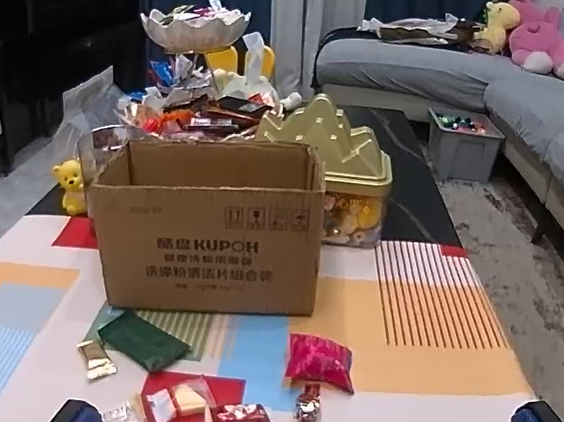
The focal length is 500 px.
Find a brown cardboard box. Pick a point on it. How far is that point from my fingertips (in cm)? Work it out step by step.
Where the fingertips would meet: at (310, 393), depth ≈ 12.9 cm
Brown cardboard box: at (207, 227), depth ≈ 48.2 cm
Forward = object depth − fingertip depth = 48.2 − 12.9 = 35.3 cm
Right of the fingertips ≈ -9.8 cm
Down from the fingertips ≈ -6.5 cm
Straight-line distance = √(forward² + right² + down²) = √(35.3² + (-9.8)² + (-6.5)²) = 37.2 cm
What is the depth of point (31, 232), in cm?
66.8
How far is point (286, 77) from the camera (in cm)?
278.3
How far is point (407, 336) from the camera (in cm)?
53.7
